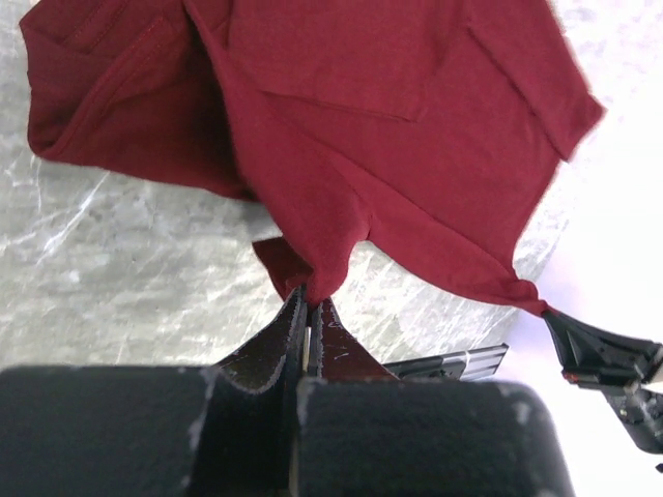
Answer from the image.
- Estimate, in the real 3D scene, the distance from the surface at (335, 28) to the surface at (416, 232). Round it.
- ~23 cm
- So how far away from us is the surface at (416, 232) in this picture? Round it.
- ~43 cm
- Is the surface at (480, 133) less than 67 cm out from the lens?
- yep
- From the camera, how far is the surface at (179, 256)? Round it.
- ~28 cm
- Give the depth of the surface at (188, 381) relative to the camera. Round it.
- ~3 cm
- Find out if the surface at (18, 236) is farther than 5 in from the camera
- yep
